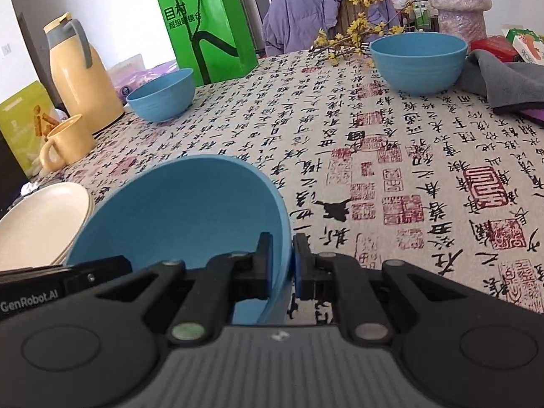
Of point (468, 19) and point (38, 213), point (468, 19) is higher.
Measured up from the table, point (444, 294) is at 11 centimetres.
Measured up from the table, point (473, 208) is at 0 centimetres.
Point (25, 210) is 4 centimetres above the table.
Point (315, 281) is 11 centimetres above the table.
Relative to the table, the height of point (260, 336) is 13 centimetres.
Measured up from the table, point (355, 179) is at 0 centimetres.
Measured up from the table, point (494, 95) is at 3 centimetres.
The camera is 19 centimetres above the table.
